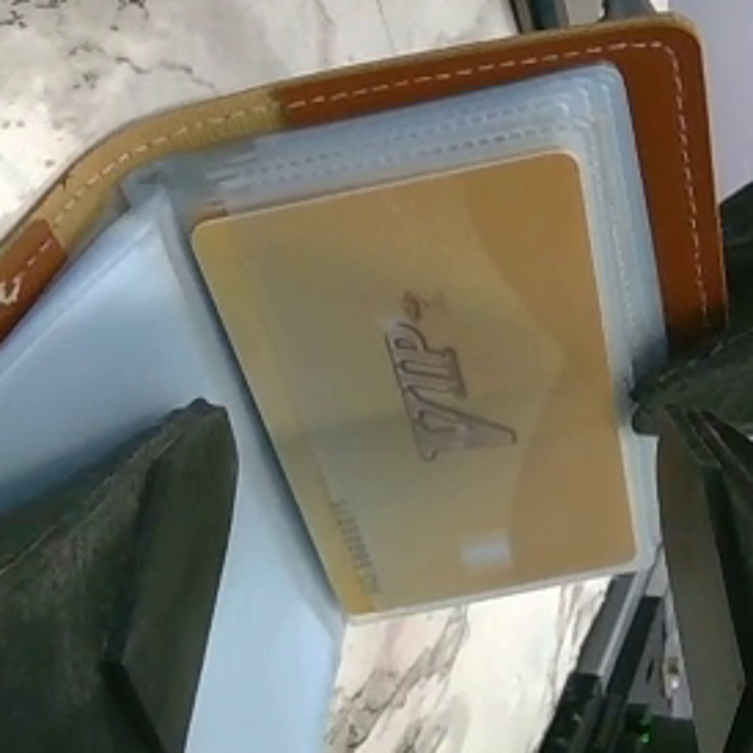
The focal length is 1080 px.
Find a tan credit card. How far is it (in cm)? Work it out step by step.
Location: (410, 322)
Endpoints: (267, 423), (604, 356)
Apparent size = √((604 − 267)² + (423 − 356)²) = 344 px
Real size ≈ 5.2 cm
Depth = focal length × real size ÷ apparent size = 1080 × 5.2 ÷ 344 = 16.3 cm
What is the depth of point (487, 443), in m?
0.17
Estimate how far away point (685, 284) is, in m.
0.16
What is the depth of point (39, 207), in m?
0.14
